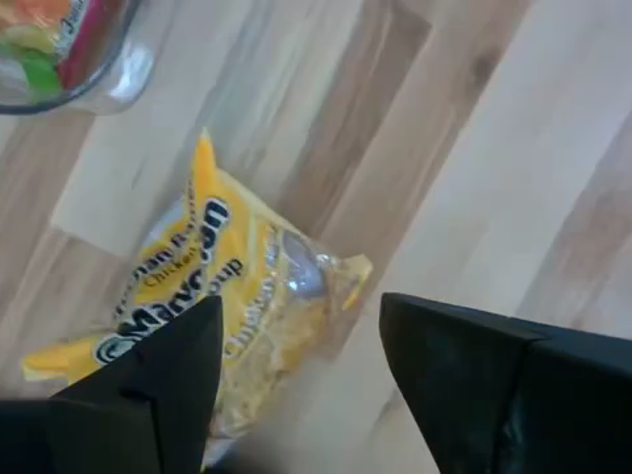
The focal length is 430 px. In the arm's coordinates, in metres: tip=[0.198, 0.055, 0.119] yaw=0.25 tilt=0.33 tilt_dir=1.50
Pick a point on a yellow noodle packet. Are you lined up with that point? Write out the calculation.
Yellow noodle packet: at (248, 292)
Spot straight below the gripper: (267, 281)
Gap right in the image ≈ -0.009 m
Gap up in the image ≈ -0.005 m
Image right, in the arm's axes = (cos(yaw), sin(yaw)) = (cos(0.25), sin(0.25)) = (0.969, 0.247)
Image up, in the arm's axes = (-sin(yaw), cos(yaw)) = (-0.247, 0.969)
Move = gap right × image right + gap up × image up = -0.009 × (0.969, 0.247) + (-0.005) × (-0.247, 0.969) = (-0.007, -0.007) m
New position = tip + move = (0.198, 0.055) + (-0.007, -0.007) = (0.191, 0.048) m
Distance to move = √((-0.007)² + (-0.007)²) = 0.010 m
Lined up (within 0.02 m)? 0.010 < 0.02, so yes
